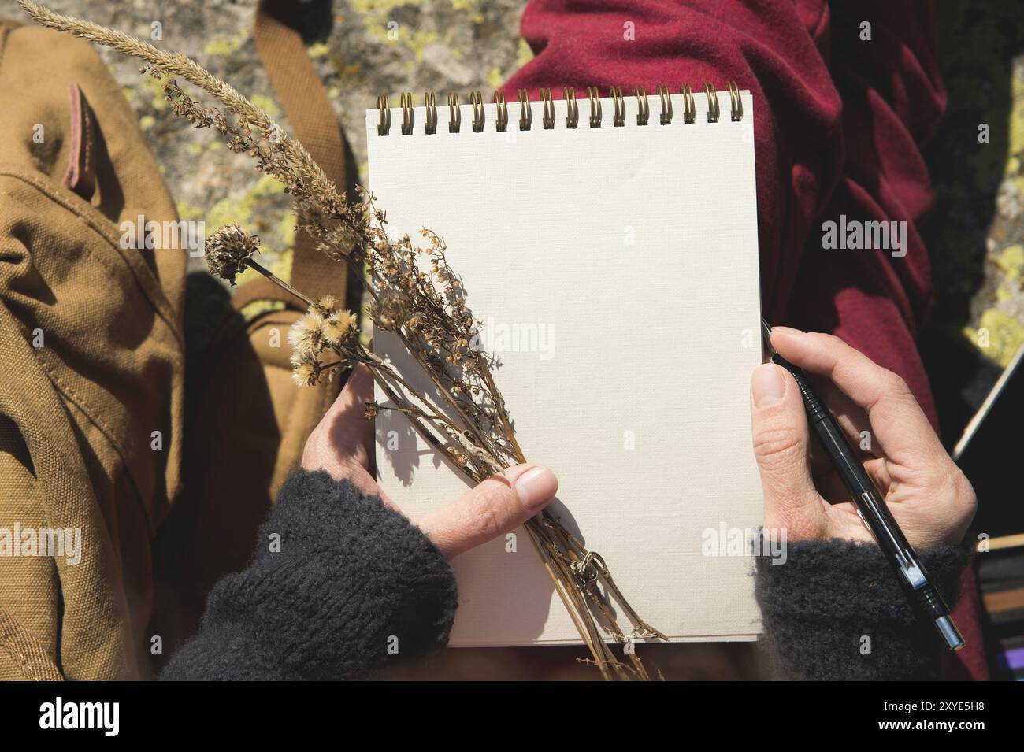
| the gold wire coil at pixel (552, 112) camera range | 34.6 centimetres |
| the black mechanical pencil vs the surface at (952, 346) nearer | the black mechanical pencil |
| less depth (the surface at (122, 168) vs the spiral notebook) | the spiral notebook |
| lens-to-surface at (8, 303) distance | 34.1 centimetres |
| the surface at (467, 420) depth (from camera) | 33.4 centimetres |
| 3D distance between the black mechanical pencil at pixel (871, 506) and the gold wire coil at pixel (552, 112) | 19.0 centimetres |
